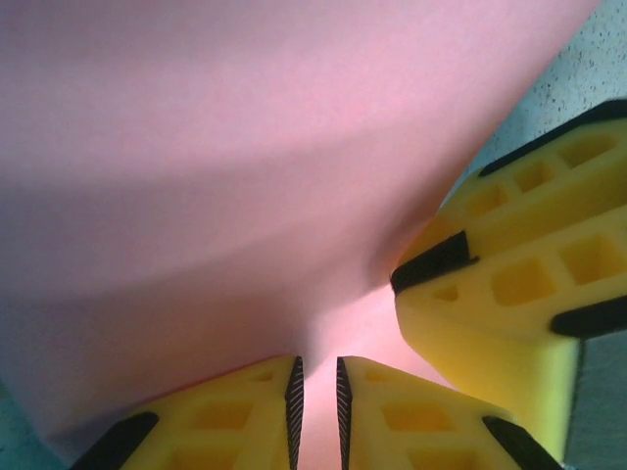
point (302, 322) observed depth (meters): 0.093
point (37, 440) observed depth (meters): 0.063
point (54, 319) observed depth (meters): 0.060
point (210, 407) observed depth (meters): 0.069
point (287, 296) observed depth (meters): 0.088
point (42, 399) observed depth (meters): 0.062
